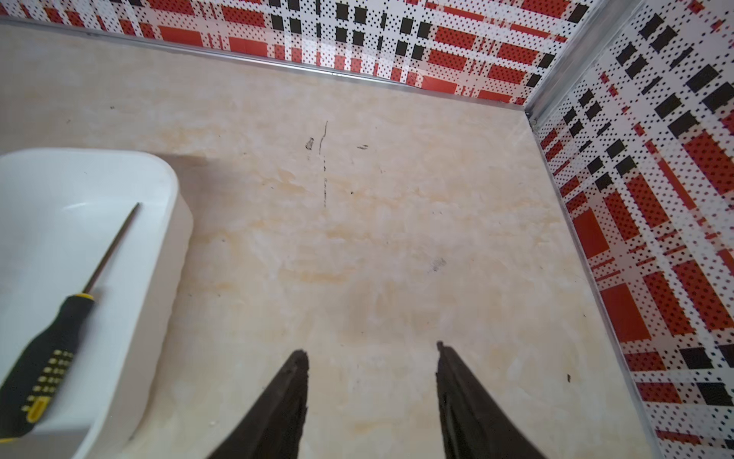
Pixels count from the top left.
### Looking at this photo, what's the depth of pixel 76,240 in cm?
25.0 centimetres

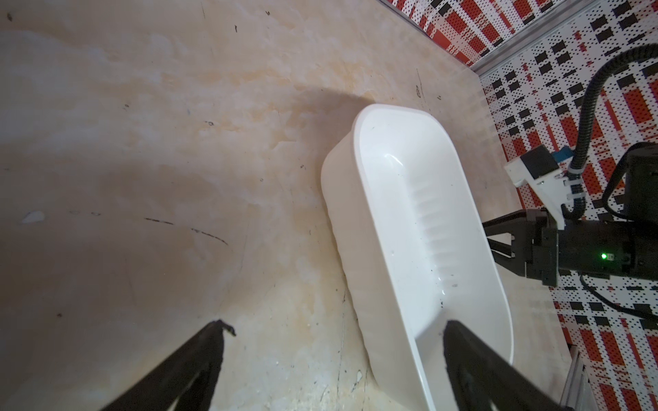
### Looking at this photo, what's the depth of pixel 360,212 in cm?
16.3 centimetres

